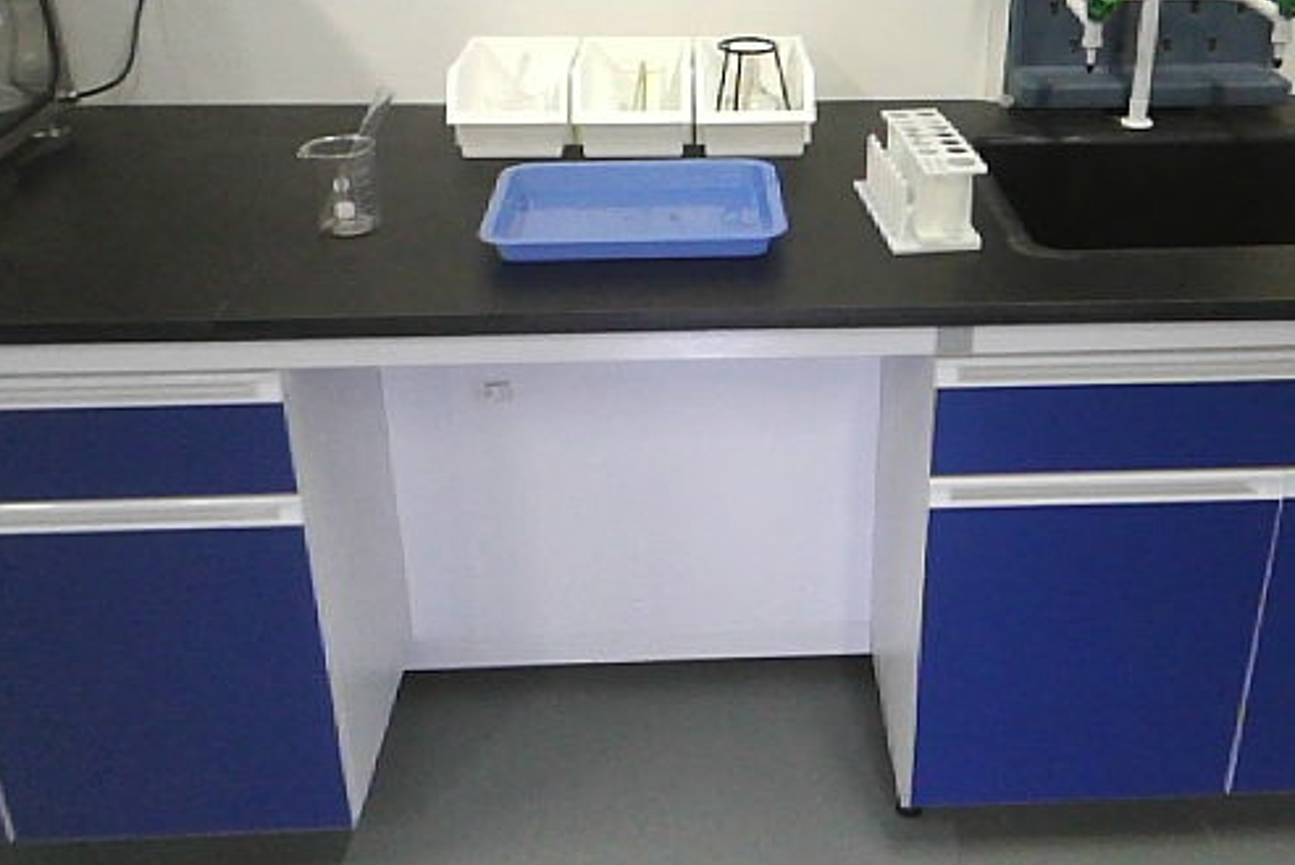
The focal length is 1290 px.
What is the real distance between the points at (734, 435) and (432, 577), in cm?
48.4
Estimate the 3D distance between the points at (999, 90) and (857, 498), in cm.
63.9
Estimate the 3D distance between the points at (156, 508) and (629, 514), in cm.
61.7
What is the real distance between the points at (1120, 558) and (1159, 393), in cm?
21.0
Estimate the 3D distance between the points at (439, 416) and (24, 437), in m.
0.51
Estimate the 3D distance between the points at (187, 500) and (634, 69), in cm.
82.3
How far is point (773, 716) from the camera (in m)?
1.86
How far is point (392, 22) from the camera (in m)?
1.88
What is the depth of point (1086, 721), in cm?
156.7
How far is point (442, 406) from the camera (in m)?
1.72
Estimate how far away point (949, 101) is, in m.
1.93
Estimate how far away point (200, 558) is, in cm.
141.7
